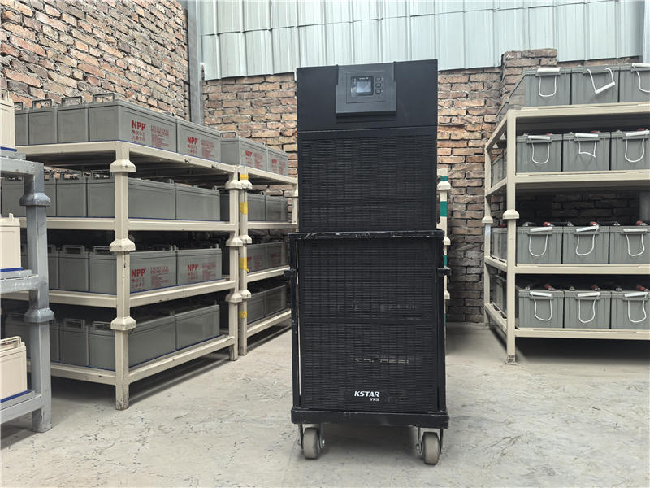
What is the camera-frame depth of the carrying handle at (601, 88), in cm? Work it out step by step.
Opposite edges: (587, 68), (597, 95)
Physical span across the view ≈ 15.3 cm
Span in pixels = √((597 - 587)² + (95 - 68)²) = 29 px
Focal length ≈ 510 px
Distance from the camera = focal length · physical span / span in pixels = 510 · 15.3 / 29 = 269.1 cm
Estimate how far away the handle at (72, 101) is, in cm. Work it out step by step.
Opposite edges: (61, 101), (84, 100)
Physical span across the view ≈ 9.8 cm
Span in pixels = √((84 - 61)² + (101 - 100)²) = 23 px
Distance from the camera = focal length · physical span / span in pixels = 510 · 9.8 / 23 = 217.3 cm
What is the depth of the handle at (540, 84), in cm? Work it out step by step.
Opposite edges: (542, 76), (542, 98)
Physical span across the view ≈ 11.9 cm
Span in pixels = 98 - 76 = 22 px
Distance from the camera = focal length · physical span / span in pixels = 510 · 11.9 / 22 = 275.9 cm
